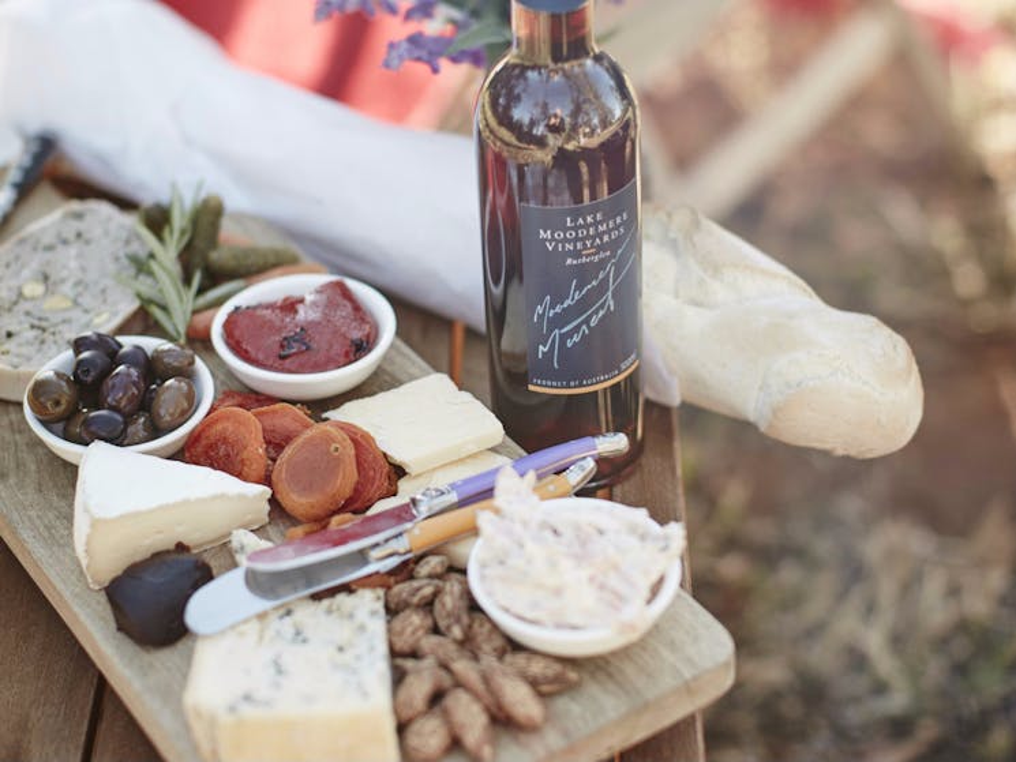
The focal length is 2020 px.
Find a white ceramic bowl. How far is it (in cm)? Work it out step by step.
Pixel: (568, 634)
Edge pixels: (475, 596), (666, 610)
Apparent span = √((666 - 475)² + (610 - 596)²) = 192 px
Real span ≈ 7.1 cm
Distance from the camera = focal length × real span / apparent span = 2020 × 7.1 / 192 = 74.7 cm
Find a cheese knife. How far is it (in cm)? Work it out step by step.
Pixel: (344, 569)
Edge pixels: (184, 622), (593, 470)
Apparent span = √((593 - 184)² + (622 - 470)²) = 436 px
Real span ≈ 16.8 cm
Distance from the camera = focal length × real span / apparent span = 2020 × 16.8 / 436 = 77.8 cm
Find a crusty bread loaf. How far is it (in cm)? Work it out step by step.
Pixel: (772, 345)
Edge pixels: (644, 255), (908, 438)
Apparent span = √((908 - 644)² + (438 - 255)²) = 321 px
Real span ≈ 14.5 cm
Distance from the camera = focal length × real span / apparent span = 2020 × 14.5 / 321 = 91.2 cm
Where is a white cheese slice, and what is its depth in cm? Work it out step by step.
Pixel: (153, 509)
Edge pixels: (74, 515), (267, 498)
Apparent span = √((267 - 74)² + (515 - 498)²) = 194 px
Real span ≈ 7.8 cm
Distance from the camera = focal length × real span / apparent span = 2020 × 7.8 / 194 = 81.2 cm
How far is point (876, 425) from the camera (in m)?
0.890
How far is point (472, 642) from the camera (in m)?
0.775
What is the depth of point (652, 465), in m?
0.945
